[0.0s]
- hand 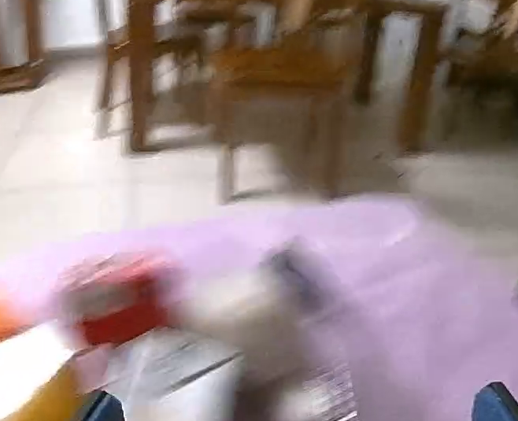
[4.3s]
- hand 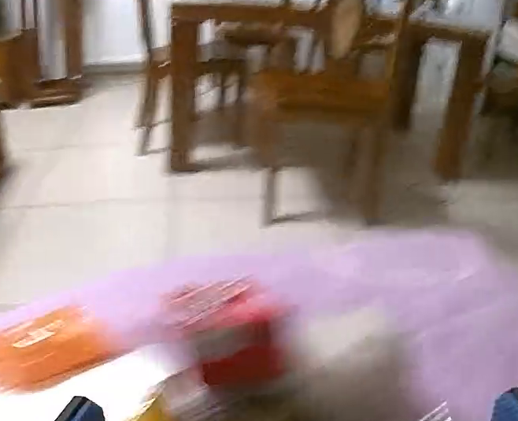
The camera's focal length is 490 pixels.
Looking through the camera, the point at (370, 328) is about 223 millimetres away.
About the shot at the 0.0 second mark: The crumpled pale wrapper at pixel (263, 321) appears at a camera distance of 211 millimetres.
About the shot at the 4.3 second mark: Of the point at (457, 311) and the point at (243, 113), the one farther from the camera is the point at (243, 113).
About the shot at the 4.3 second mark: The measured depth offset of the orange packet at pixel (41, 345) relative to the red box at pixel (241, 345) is 55 millimetres.
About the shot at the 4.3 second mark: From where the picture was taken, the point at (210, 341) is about 203 millimetres away.
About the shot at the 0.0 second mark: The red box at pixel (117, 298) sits 197 millimetres from the camera.
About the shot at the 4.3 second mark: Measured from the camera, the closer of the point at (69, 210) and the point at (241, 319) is the point at (241, 319).
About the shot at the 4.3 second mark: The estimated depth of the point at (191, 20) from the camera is 1798 millimetres.
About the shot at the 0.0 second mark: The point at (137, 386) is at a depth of 158 millimetres.
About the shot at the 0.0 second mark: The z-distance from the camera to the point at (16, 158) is 2034 millimetres.
